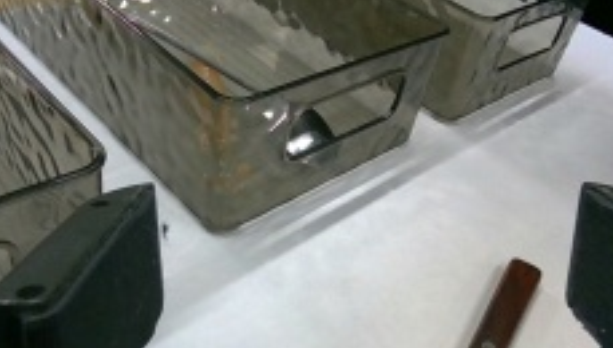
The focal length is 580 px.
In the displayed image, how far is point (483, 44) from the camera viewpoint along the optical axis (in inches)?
13.63

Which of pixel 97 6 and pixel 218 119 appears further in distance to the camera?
pixel 97 6

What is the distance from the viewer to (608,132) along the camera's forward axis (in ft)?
1.347

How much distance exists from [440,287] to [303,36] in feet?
0.686

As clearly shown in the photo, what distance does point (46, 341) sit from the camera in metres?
0.062

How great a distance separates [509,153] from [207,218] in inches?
8.01

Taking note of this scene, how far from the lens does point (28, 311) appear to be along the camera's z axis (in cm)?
6.3

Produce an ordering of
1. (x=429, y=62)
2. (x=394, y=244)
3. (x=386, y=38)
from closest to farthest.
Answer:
(x=394, y=244) → (x=429, y=62) → (x=386, y=38)

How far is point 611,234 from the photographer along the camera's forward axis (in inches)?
3.40

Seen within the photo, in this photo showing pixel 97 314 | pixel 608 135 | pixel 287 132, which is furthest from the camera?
pixel 608 135

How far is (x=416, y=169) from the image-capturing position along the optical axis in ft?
1.113

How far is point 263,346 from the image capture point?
9.16 inches

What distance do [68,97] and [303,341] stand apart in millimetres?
204

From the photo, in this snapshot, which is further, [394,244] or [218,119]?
[394,244]

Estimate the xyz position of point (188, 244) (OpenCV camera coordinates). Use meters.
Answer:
(-0.054, 0.033, 0.268)

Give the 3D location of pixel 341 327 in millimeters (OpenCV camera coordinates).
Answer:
(15, 65, 246)

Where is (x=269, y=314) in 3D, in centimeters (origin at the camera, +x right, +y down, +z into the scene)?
(-1.6, 5.9, 24.5)

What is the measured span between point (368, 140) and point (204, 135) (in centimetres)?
10.7

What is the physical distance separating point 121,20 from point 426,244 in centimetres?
18.1

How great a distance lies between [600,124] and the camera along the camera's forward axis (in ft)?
1.371

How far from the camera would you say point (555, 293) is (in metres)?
0.281

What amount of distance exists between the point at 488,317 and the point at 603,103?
0.893 ft

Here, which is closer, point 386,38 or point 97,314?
point 97,314
